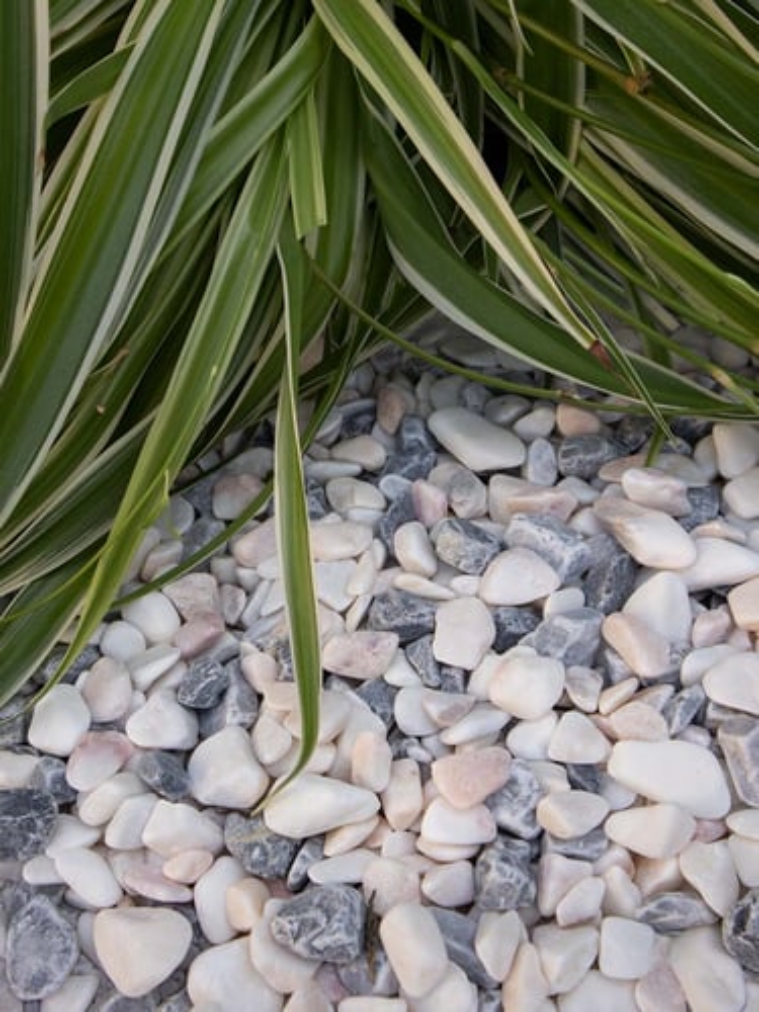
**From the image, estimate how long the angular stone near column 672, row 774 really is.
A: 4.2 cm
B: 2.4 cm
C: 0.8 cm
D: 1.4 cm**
A

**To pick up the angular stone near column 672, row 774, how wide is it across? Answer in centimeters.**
2.1 cm

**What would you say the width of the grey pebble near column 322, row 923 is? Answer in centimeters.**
2.4 cm

